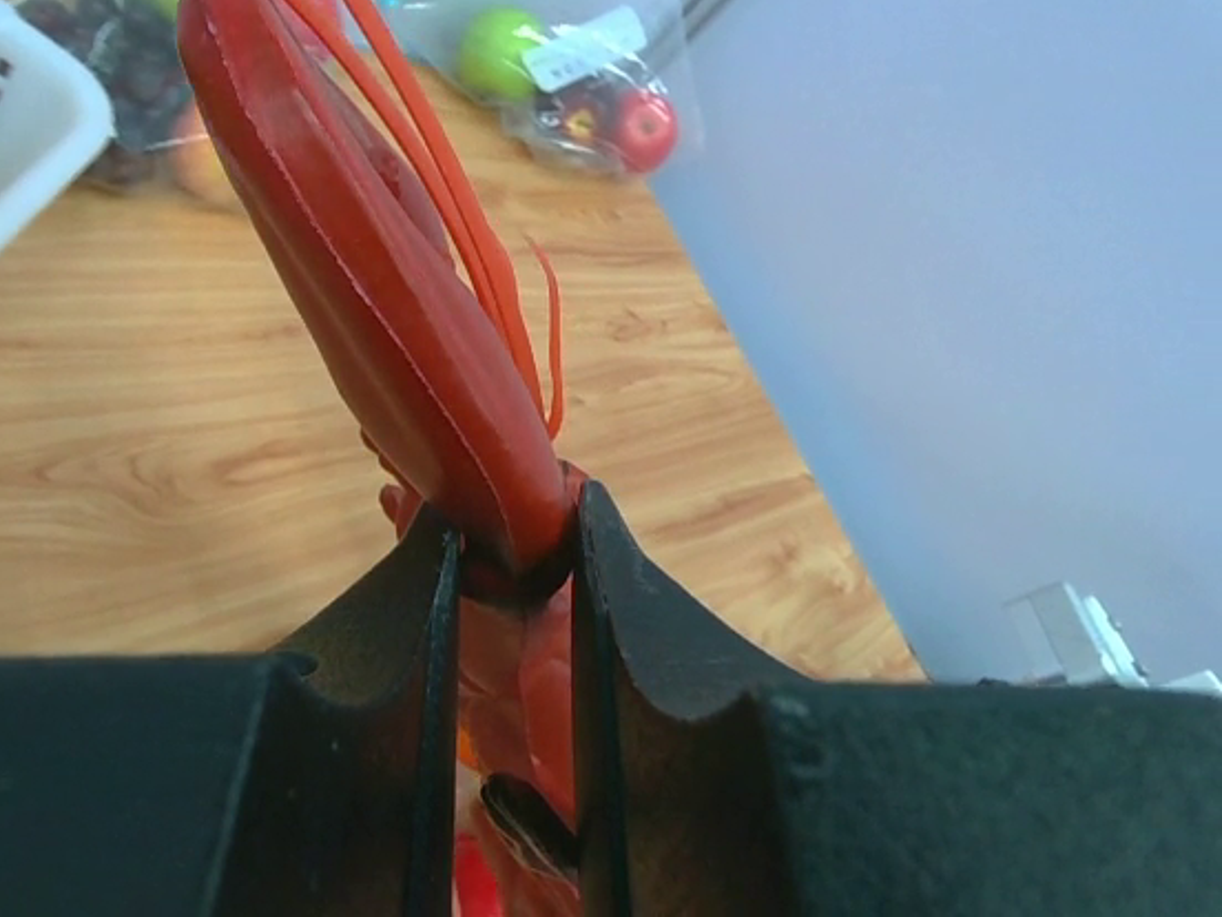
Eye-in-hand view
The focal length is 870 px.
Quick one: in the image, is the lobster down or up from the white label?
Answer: down
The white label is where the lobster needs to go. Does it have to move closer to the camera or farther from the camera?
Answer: farther
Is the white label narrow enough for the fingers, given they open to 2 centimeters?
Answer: no
